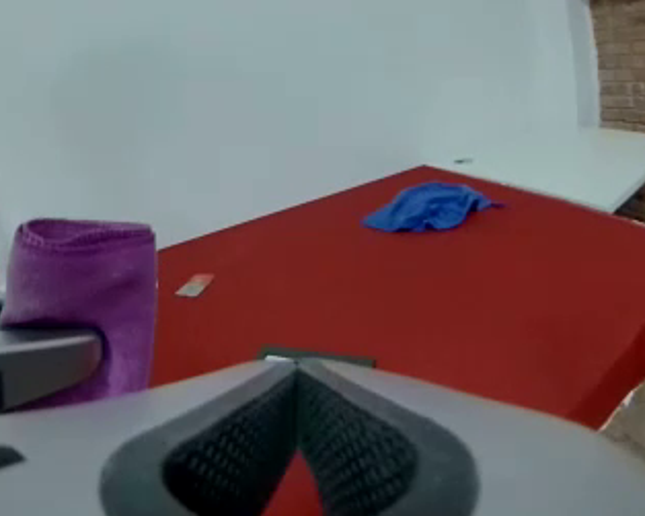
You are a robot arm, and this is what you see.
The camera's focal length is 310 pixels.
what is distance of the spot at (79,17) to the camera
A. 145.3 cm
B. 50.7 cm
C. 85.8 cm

B

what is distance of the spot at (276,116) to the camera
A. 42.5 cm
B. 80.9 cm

B

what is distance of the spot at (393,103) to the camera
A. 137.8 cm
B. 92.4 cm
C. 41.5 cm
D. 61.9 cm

B

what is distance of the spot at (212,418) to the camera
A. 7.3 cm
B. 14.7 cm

A

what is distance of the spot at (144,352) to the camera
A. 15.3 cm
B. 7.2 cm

A

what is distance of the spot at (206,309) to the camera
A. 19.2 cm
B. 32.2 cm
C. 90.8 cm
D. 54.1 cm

D

